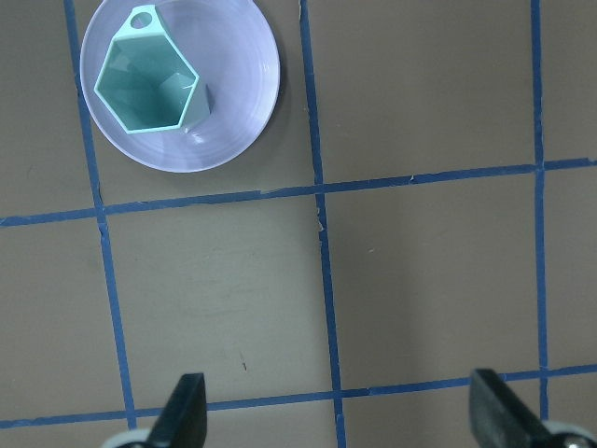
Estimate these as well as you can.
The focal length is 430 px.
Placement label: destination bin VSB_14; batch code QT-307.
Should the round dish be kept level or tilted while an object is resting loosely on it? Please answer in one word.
Level
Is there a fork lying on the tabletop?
No, there is not.
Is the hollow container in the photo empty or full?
The container appears to be empty.
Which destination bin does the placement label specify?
Bin VSB_14
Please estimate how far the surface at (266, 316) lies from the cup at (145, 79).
282 mm
